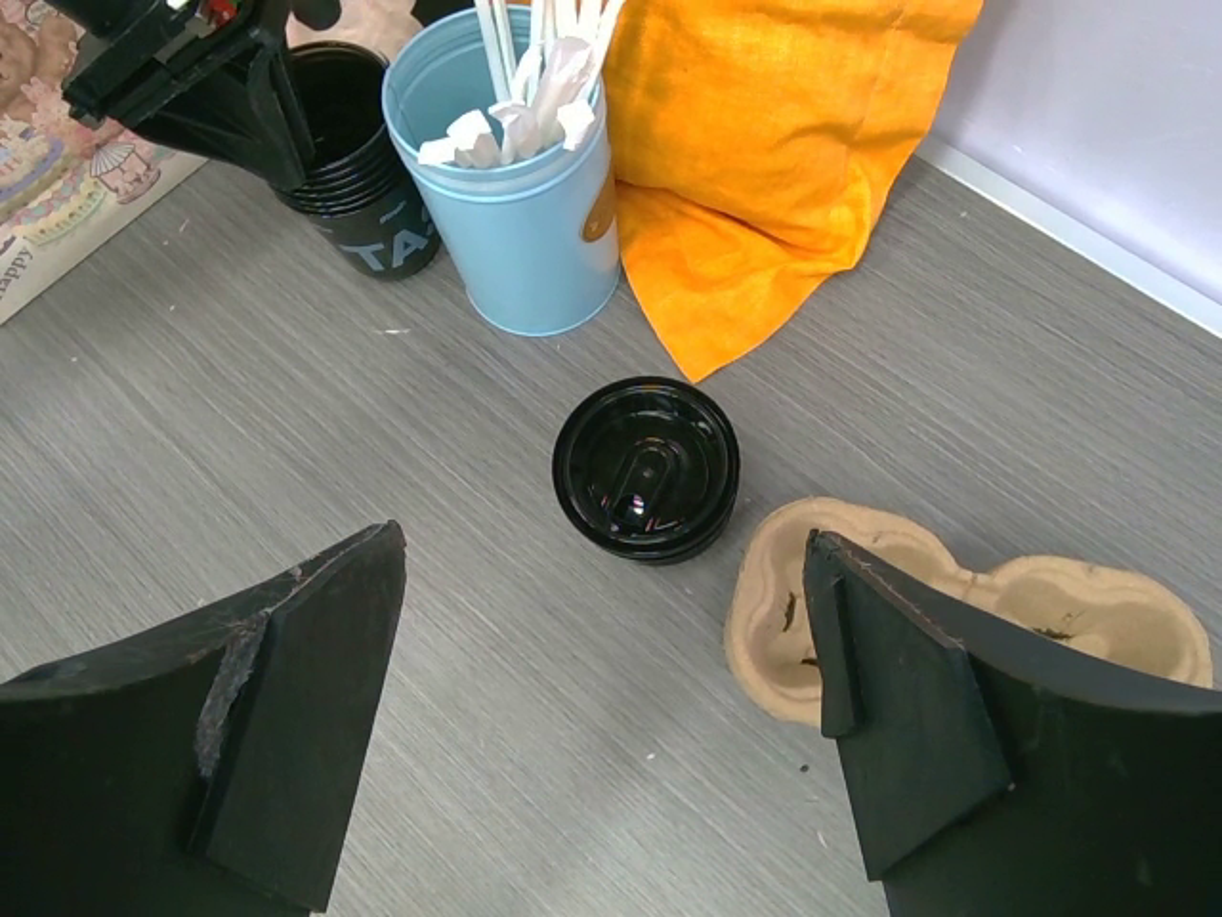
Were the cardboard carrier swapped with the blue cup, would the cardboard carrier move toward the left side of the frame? yes
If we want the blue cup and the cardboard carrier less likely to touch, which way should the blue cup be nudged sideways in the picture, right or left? left
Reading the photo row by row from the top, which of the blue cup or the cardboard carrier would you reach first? the blue cup
